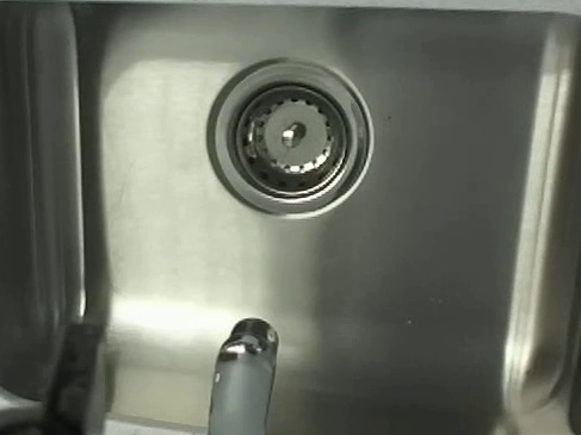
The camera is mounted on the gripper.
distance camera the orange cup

I can't find the orange cup in this picture.

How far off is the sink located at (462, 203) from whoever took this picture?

About 64.1 cm

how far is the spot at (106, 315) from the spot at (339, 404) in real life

About 20.0 cm

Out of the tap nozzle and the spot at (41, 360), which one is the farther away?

The spot at (41, 360)

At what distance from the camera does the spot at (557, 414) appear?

About 58.6 cm

